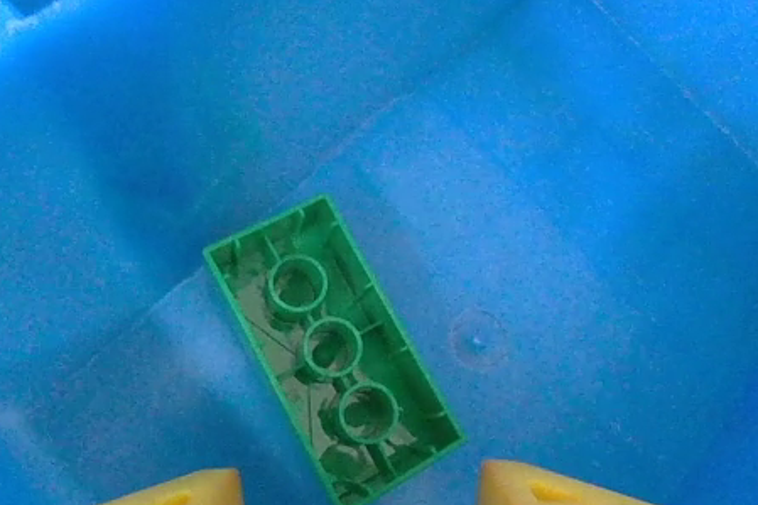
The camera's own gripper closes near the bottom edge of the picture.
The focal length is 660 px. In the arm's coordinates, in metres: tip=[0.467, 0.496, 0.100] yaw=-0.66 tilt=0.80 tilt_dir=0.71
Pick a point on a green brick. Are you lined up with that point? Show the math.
Green brick: pixel (365, 407)
Spot straight below the gripper: (304, 491)
Gap right in the image ≈ 0.012 m
Gap up in the image ≈ 0.018 m
Image right, in the arm's axes = (cos(yaw), sin(yaw)) = (cos(-0.66), sin(-0.66)) = (0.790, -0.613)
Image up, in the arm's axes = (-sin(yaw), cos(yaw)) = (0.613, 0.790)
Move = gap right × image right + gap up × image up = 0.012 × (0.790, -0.613) + 0.018 × (0.613, 0.790) = (0.021, 0.007) m
New position = tip + move = (0.467, 0.496) + (0.021, 0.007) = (0.488, 0.503) m
Distance to move = √(0.021² + 0.007²) = 0.022 m
Lined up (within 0.02 m)? 0.022 ≥ 0.02, so no
